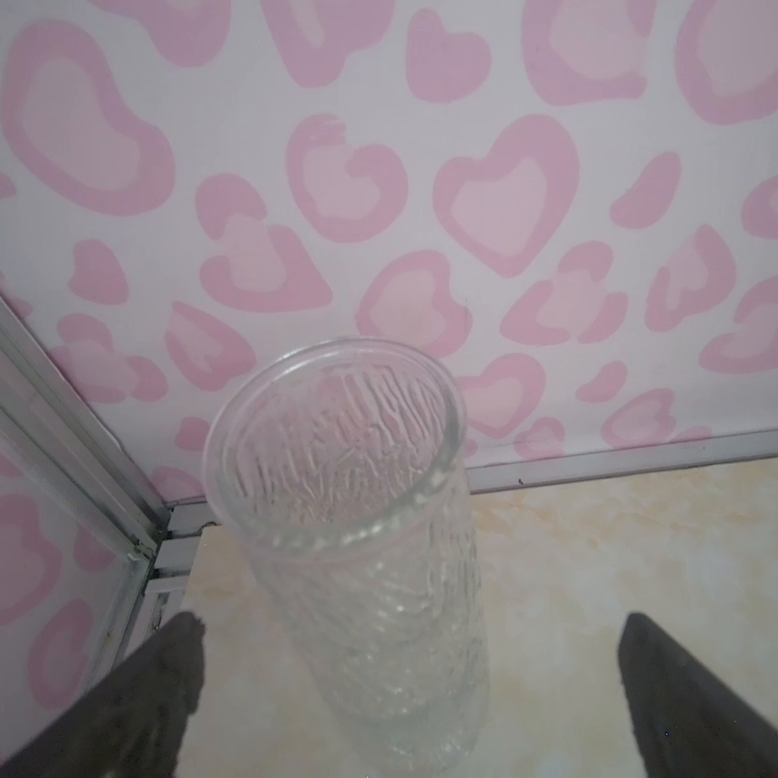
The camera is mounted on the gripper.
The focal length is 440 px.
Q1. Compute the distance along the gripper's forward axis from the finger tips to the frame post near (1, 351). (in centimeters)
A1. 16.5 centimeters.

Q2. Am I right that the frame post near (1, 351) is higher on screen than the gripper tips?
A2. Yes.

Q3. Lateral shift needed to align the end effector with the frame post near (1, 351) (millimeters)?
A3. 220 millimeters to the left.

